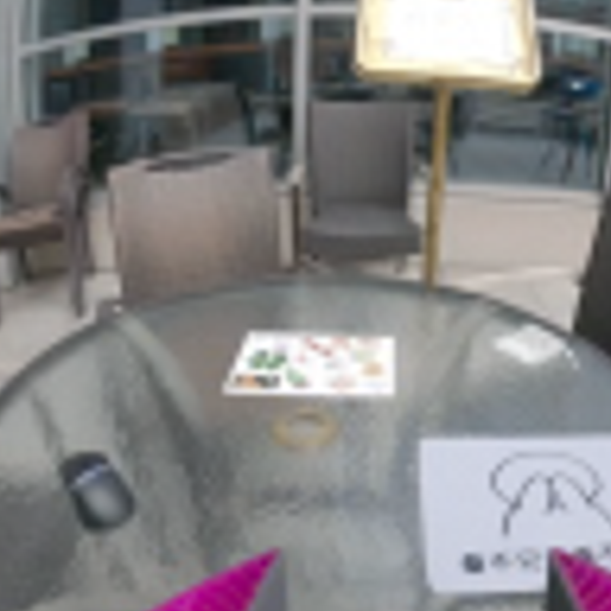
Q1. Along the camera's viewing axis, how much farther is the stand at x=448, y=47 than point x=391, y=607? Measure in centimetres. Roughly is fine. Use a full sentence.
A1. Depth-wise, the stand at x=448, y=47 exceeds point x=391, y=607 by 76 cm.

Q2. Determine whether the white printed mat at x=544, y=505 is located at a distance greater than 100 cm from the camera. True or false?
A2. false

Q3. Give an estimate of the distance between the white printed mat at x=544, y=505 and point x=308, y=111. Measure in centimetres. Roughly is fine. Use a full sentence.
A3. Measured point to point, the white printed mat at x=544, y=505 and point x=308, y=111 are 250 cm apart.

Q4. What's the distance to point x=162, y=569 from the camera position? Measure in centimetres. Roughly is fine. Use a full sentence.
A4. The distance from the camera to point x=162, y=569 comes out to 45 cm.

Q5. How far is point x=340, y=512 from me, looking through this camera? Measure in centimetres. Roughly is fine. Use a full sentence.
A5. The depth of point x=340, y=512 is 50 cm.

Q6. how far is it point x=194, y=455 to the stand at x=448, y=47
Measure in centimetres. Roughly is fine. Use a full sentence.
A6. The Euclidean distance from point x=194, y=455 to the stand at x=448, y=47 measures 105 cm.

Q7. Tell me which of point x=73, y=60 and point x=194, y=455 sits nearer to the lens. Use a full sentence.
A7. Out of point x=73, y=60 and point x=194, y=455, closest to the camera is point x=194, y=455.

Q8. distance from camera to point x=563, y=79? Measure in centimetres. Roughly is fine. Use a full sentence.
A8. The camera is separated from point x=563, y=79 by 282 cm.

